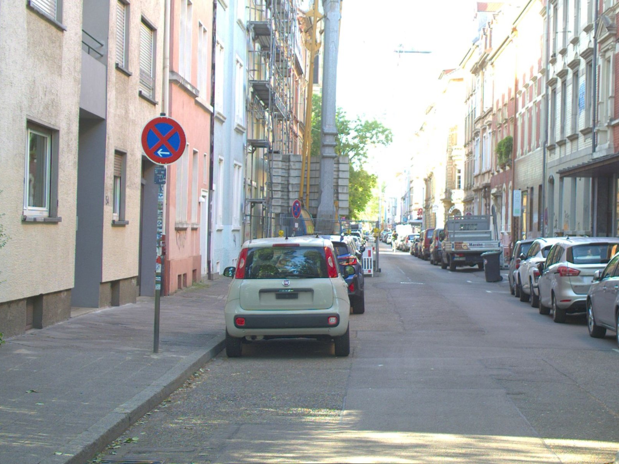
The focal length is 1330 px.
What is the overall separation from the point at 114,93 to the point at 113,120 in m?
0.57

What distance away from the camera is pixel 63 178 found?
19206 mm

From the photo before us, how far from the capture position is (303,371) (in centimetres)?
1519

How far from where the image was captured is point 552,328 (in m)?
22.8

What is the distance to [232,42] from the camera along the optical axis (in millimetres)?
39697

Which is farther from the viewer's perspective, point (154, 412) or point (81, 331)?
point (81, 331)

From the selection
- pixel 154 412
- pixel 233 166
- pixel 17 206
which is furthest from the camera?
pixel 233 166

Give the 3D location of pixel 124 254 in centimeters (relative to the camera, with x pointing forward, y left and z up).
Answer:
(2358, 329, -40)

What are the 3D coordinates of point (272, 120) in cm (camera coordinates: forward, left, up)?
(5492, 152, 460)

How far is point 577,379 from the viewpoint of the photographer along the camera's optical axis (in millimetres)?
14753

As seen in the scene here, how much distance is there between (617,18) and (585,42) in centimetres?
726

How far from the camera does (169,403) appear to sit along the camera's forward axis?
1247 centimetres

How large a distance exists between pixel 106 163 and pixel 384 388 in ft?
34.5

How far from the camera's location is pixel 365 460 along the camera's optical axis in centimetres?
931

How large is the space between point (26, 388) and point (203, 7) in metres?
21.2

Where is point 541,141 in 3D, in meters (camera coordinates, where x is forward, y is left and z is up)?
(61.58, -10.81, 4.18)

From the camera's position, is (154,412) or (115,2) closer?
(154,412)

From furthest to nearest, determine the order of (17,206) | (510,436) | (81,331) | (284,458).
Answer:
(81,331) → (17,206) → (510,436) → (284,458)

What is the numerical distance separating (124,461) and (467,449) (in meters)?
2.47

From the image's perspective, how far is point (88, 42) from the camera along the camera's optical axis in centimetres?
2006

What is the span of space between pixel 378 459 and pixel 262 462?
81cm

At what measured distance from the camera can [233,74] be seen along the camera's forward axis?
133ft

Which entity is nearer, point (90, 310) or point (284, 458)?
point (284, 458)
